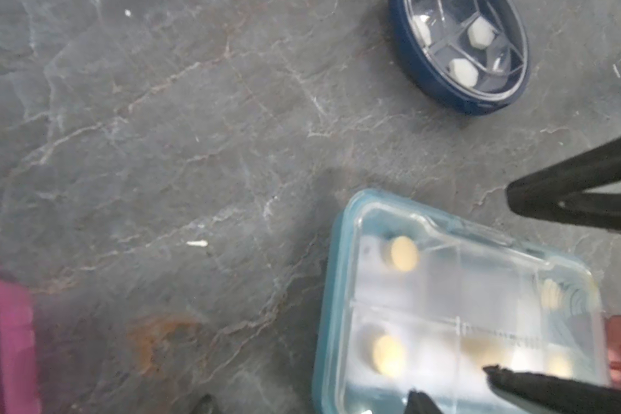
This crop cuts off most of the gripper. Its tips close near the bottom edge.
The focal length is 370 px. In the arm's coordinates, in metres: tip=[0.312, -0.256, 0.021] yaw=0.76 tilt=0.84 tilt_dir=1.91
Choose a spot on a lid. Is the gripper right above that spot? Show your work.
Lid: at (455, 317)
Where the gripper would land: (289, 395)
Error right in the image ~ 0.056 m
Error up in the image ~ 0.021 m
Image right, in the arm's axes = (cos(yaw), sin(yaw)) = (cos(0.76), sin(0.76)) = (0.725, 0.689)
Image up, in the arm's axes = (-sin(yaw), cos(yaw)) = (-0.689, 0.725)
Move = error right * image right + error up * image up = 0.056 * (0.725, 0.689) + 0.021 * (-0.689, 0.725) = (0.026, 0.054) m
Goal = tip + move = (0.312, -0.256) + (0.026, 0.054) = (0.338, -0.202) m
Length of the move = sqrt(0.026**2 + 0.054**2) = 0.060 m
Lined up (within 0.02 m)? 0.060 >= 0.02, so no
